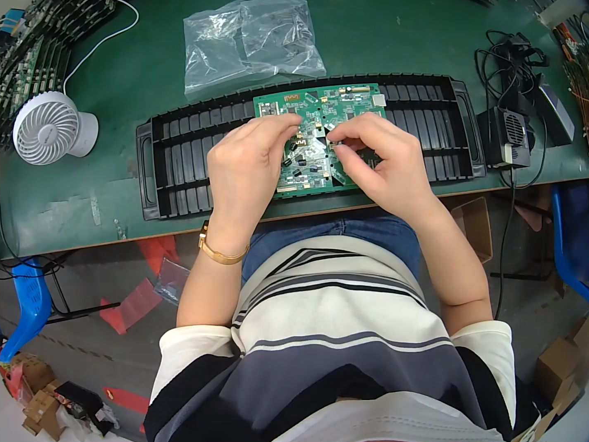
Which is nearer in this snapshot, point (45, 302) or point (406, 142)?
point (406, 142)

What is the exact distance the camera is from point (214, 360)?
22.0 cm

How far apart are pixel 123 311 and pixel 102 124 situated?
128.2 cm

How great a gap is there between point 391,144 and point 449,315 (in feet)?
0.825

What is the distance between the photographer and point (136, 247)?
1.095 m

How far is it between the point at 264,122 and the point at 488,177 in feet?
1.065

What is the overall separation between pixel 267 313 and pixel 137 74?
0.399m

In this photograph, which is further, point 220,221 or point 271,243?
point 271,243

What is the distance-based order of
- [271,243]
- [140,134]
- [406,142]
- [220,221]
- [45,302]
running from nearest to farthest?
[406,142]
[220,221]
[140,134]
[271,243]
[45,302]

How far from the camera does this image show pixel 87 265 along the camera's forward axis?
113.0cm

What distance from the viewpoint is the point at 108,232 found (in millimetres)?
321

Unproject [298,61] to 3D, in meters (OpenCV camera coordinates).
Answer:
(0.010, -0.201, 0.275)

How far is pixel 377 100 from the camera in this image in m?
0.250

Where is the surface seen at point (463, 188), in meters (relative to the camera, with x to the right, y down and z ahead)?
(0.226, -0.043, 0.280)

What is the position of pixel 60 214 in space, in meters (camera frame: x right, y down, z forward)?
(-0.440, -0.016, 0.327)

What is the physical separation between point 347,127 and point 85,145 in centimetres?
38.9

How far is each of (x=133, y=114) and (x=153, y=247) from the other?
36.42 inches

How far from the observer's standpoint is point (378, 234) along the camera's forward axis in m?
0.433

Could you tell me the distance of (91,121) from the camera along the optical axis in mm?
287

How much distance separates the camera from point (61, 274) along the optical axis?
113.2 cm

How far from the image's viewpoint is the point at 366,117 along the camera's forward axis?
19.8 cm

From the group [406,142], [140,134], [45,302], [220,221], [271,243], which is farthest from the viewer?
[45,302]

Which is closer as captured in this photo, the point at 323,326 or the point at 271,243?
the point at 323,326
